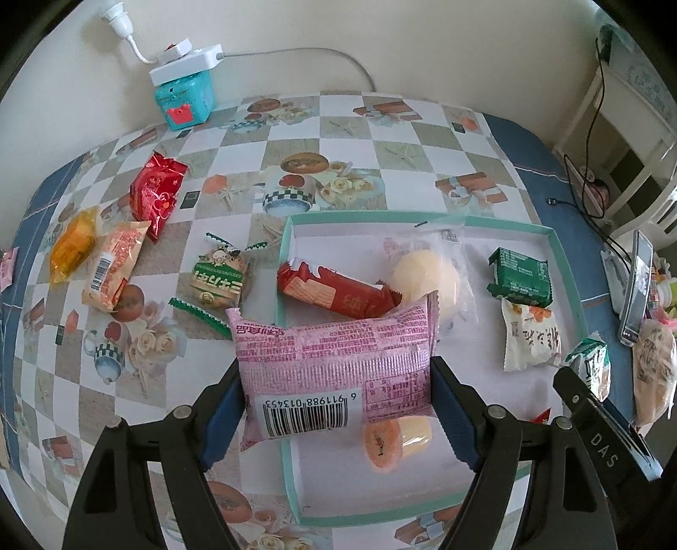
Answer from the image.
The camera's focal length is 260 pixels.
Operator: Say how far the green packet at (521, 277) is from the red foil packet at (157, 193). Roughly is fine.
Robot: The vector from the green packet at (521, 277) to the red foil packet at (157, 193) has a length of 36 cm.
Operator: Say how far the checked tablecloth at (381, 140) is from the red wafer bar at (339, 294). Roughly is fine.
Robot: The vector from the checked tablecloth at (381, 140) to the red wafer bar at (339, 294) has a length of 24 cm.
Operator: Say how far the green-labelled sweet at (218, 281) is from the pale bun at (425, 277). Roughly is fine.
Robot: The vector from the green-labelled sweet at (218, 281) to the pale bun at (425, 277) has a length of 15 cm.
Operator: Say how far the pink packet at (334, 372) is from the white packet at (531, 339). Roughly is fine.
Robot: The vector from the pink packet at (334, 372) to the white packet at (531, 339) has a length of 19 cm.
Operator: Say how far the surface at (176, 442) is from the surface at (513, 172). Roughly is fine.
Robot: The vector from the surface at (176, 442) to the surface at (513, 172) has a length of 43 cm.
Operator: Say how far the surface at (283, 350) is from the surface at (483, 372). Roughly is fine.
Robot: The vector from the surface at (283, 350) to the surface at (483, 372) has a length of 17 cm.
